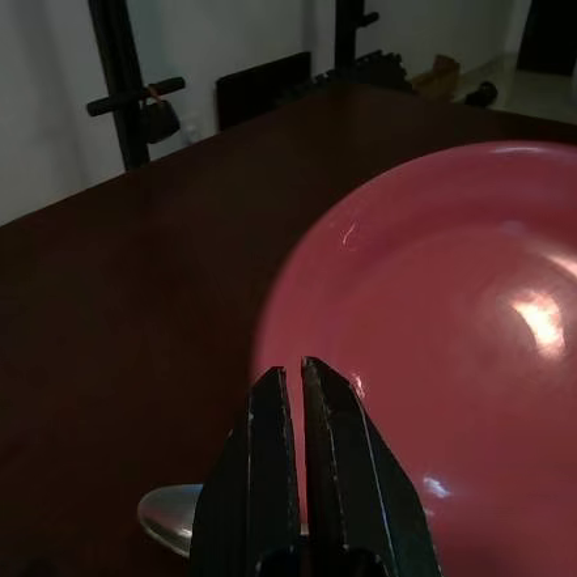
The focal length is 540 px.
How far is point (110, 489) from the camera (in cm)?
29.2
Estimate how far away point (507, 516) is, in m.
0.167
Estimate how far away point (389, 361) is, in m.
0.198
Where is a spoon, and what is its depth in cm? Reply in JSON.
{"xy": [174, 513], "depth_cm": 25.8}
